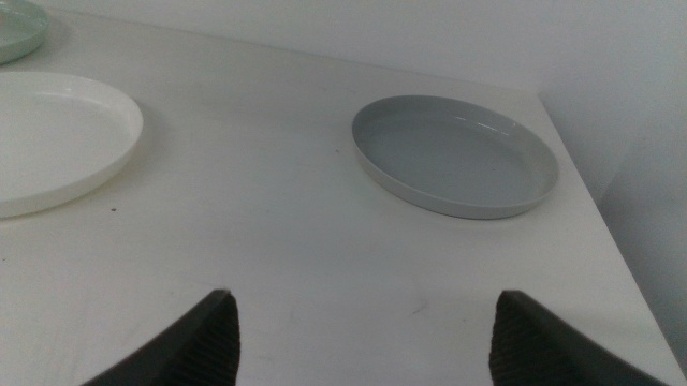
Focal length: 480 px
The distance between the lens and the light grey bowl at x=452, y=156 is 45.0 cm.
Relative to the jaws, the side-to-side position of the light grey bowl at x=452, y=156 is 9.5 cm right.
